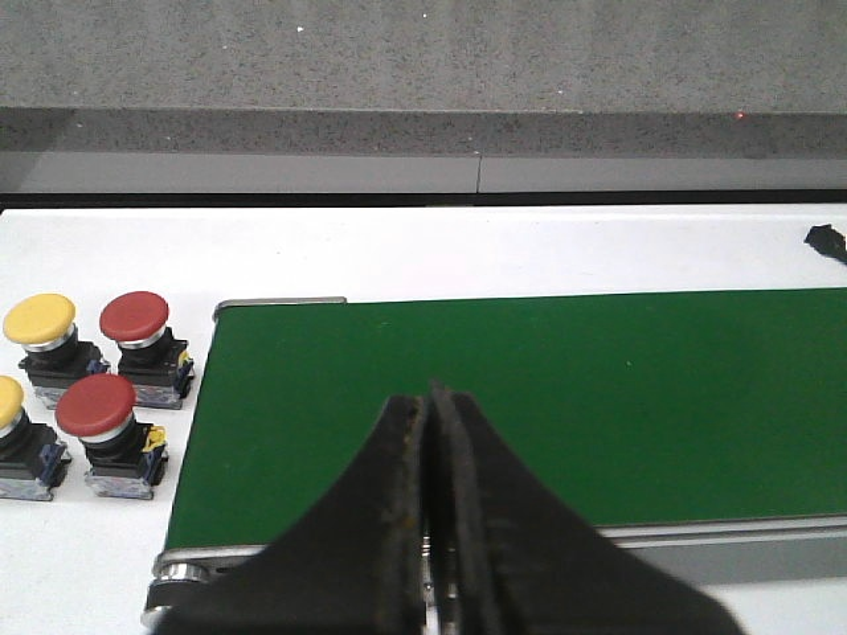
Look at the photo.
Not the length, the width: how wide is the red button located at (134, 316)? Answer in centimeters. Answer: Around 3.7 cm, I'd say.
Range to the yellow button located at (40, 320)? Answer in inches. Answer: That's 14.7 in.
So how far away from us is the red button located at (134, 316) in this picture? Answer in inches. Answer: About 14.9 in from the camera.
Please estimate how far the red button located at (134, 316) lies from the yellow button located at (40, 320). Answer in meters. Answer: roughly 0.051 m
